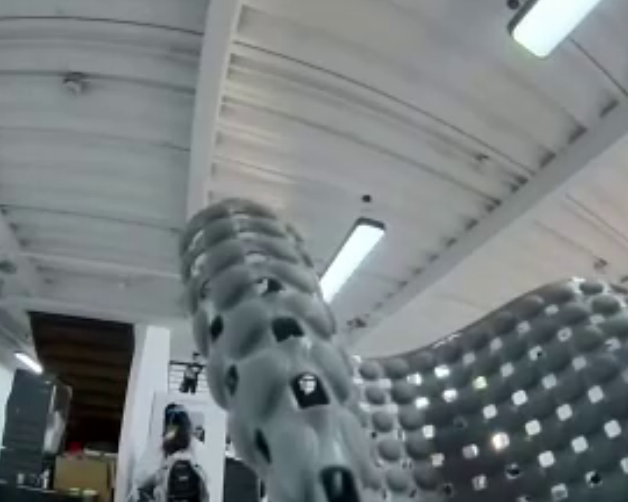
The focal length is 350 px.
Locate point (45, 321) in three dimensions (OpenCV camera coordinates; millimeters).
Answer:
(-2529, 497, 2880)

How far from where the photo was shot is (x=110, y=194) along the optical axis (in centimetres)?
205.5

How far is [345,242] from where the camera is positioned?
2.009 metres

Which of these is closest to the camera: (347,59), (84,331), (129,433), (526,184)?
(347,59)

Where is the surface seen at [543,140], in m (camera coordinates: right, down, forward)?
(1.154, -0.643, 1.674)

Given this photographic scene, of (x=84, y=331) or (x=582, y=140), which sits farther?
(x=84, y=331)

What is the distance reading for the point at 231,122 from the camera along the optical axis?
1.754 metres

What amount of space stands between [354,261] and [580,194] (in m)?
1.455

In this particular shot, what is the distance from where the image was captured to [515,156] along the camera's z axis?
70.12 inches

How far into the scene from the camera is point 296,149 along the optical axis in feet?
6.173

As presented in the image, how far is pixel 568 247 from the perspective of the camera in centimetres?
223.4

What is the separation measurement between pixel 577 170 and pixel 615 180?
46.4 cm

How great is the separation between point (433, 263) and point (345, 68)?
1519 millimetres

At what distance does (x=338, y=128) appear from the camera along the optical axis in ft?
5.833

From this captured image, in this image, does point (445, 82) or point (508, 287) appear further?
point (508, 287)

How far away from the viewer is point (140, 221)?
225.1cm

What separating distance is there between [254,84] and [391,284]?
1.826 m

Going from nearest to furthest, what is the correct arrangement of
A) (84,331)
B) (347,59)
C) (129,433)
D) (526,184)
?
(347,59) → (526,184) → (129,433) → (84,331)

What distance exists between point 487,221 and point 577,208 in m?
0.608

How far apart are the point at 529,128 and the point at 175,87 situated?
1.663 meters

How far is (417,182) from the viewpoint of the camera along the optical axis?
6.587 feet

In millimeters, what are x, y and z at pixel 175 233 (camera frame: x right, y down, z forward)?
(-910, -142, 2337)

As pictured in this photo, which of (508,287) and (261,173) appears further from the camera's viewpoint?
(508,287)
